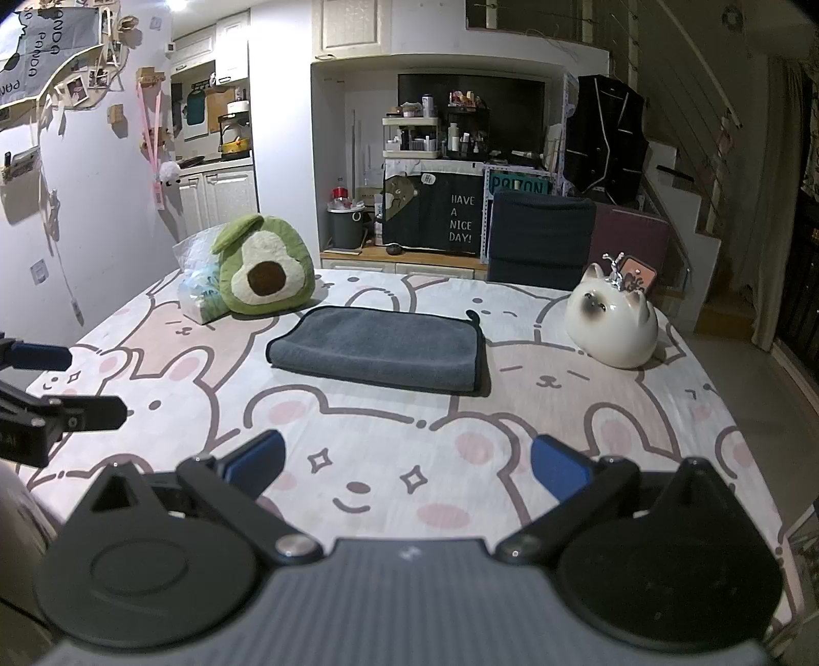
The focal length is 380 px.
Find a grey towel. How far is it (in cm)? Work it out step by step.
Position in the image: (405, 350)
Edges: (268, 345), (483, 352)
Size in pixels = √((483 - 268)² + (352 - 345)²) = 215 px
Real size ≈ 30.4 cm
Distance from the camera = focal length × real size / size in pixels = 380 × 30.4 / 215 = 53.7 cm
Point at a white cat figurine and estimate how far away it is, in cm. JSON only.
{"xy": [612, 322], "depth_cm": 50.2}
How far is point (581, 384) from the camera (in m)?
0.494
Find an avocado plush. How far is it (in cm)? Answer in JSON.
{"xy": [265, 267], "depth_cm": 62.2}
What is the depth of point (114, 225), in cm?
88.4
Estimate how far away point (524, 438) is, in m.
0.415
